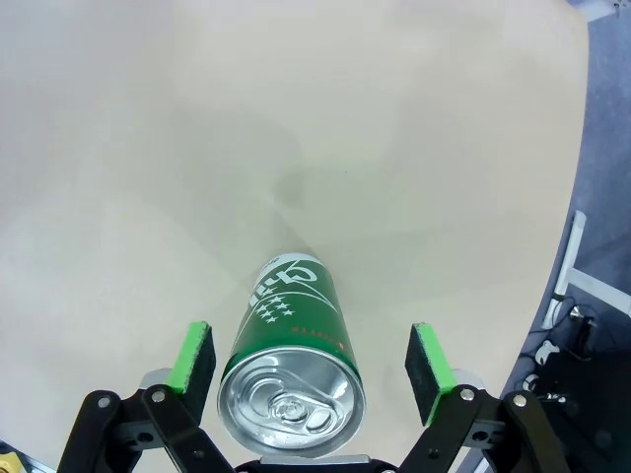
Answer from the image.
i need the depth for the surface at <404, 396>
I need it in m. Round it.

0.28 m

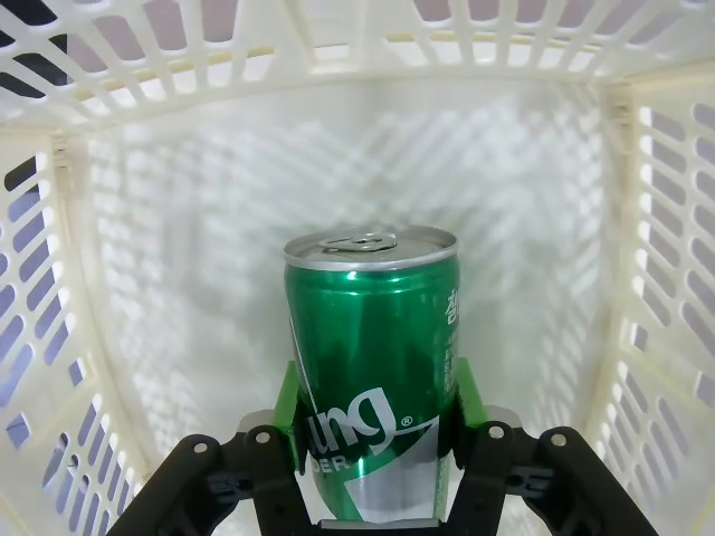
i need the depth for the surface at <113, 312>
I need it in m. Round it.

0.16 m

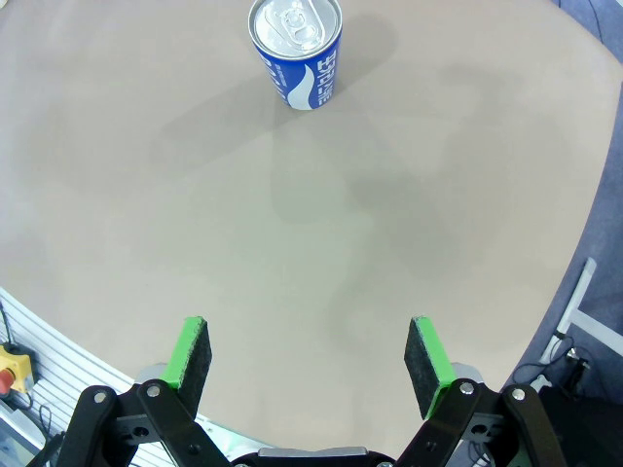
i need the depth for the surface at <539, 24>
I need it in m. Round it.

0.29 m

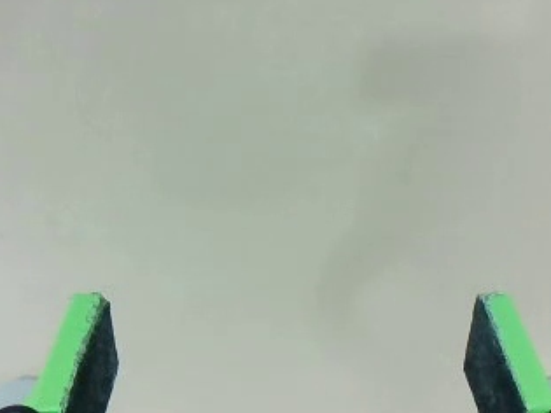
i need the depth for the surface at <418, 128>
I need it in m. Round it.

0.32 m

